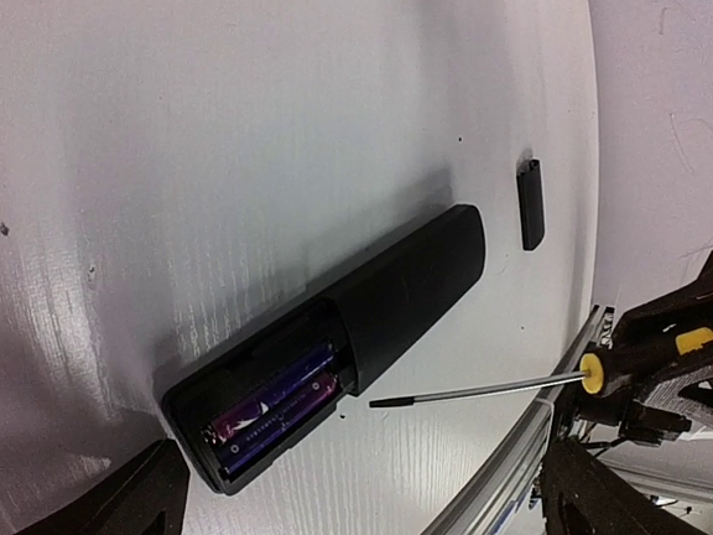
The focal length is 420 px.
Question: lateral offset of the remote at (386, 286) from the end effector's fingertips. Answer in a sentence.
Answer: To be in line with the remote at (386, 286), the fingertips should slide 0.8 centimeters to the right.

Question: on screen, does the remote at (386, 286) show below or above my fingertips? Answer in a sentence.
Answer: In the image, the remote at (386, 286) is above the fingertips.

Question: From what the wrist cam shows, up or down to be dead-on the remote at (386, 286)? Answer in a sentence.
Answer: In the camera picture, the vertical way to aim at the remote at (386, 286) is up.

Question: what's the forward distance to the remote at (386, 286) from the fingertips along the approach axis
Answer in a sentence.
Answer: Moving straight along its axis, the tool tip reaches the level of the remote at (386, 286) after 6.0 centimeters.

